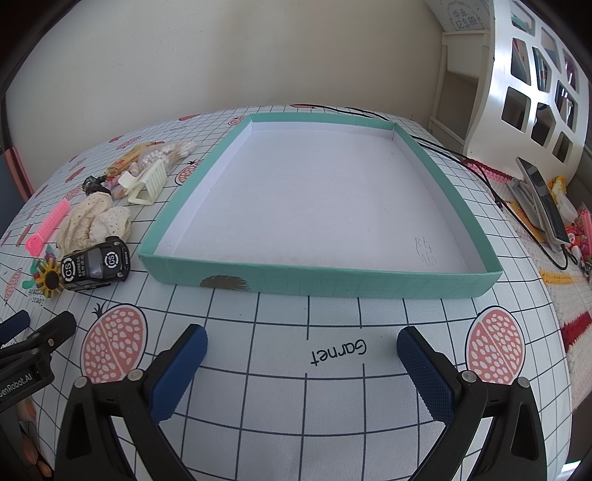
If I'm looking through this camera, how far away is pixel (363,315) (cm)? Format: JSON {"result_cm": 12.9}
Distance of pixel (161,225) from the lens (cm)? Format: JSON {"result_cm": 14.3}
What's the straight distance from pixel (454,393) over to pixel (407,191) (cm)? Format: JSON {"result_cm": 19.8}
Please compare pixel (114,352) and pixel (150,205) and say which is nearer to the camera. Format: JSON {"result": "pixel (114,352)"}
Which sits closer to the camera, pixel (215,224) or pixel (407,191), in this frame? Format: JSON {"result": "pixel (215,224)"}
What is the true 3D distance from pixel (161,225) to pixel (114,352) (cm)? Format: JSON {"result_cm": 9.8}
